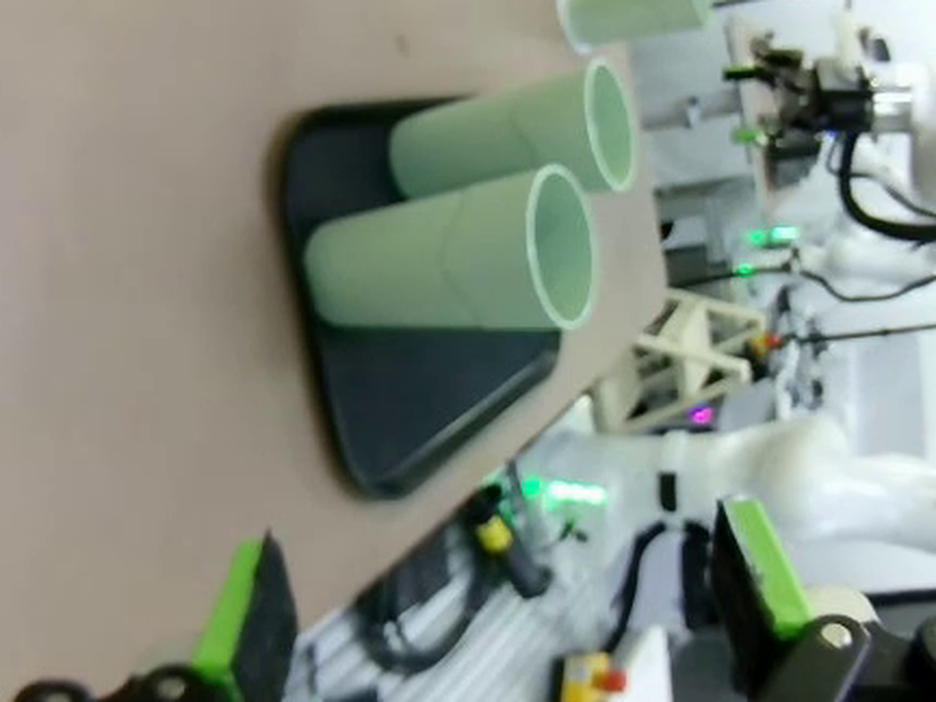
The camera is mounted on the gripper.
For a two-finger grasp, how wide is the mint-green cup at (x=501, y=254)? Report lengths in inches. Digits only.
2.9
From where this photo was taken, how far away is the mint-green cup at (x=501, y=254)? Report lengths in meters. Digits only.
0.388
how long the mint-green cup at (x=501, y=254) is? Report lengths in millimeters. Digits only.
172
